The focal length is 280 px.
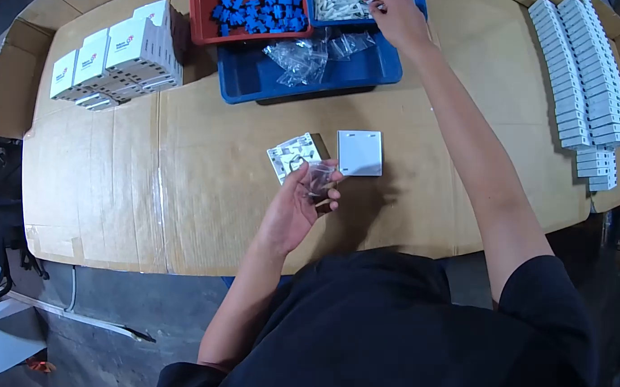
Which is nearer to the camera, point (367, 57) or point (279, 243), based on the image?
point (279, 243)

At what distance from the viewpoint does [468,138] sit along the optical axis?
356 mm

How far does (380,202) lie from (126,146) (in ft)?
1.847

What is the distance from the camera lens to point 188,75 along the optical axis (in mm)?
522

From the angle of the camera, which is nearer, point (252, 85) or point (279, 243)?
point (279, 243)

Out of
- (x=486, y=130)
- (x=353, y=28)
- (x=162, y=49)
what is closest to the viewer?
(x=486, y=130)

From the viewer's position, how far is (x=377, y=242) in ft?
1.724

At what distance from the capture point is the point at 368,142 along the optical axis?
0.521 metres

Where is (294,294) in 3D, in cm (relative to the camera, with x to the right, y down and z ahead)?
(-2.2, 15.1, 39.8)

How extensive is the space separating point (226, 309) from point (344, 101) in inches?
17.48

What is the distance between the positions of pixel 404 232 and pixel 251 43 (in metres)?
0.496

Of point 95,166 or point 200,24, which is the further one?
point 95,166

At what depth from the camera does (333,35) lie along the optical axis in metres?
0.510

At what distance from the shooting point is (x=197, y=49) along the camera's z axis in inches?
20.29

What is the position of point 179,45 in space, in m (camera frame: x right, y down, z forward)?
(-0.279, -0.322, 0.493)

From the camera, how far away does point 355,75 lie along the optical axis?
0.518m

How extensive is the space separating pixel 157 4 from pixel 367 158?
546mm

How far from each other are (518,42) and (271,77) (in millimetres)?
674

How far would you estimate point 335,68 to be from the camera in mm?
518

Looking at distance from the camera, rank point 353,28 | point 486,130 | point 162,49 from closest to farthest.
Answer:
point 486,130, point 162,49, point 353,28

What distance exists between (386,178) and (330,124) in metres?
0.151

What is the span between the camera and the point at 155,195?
1.724 ft

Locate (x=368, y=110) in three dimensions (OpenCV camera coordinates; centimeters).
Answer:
(11.9, -16.5, 53.4)
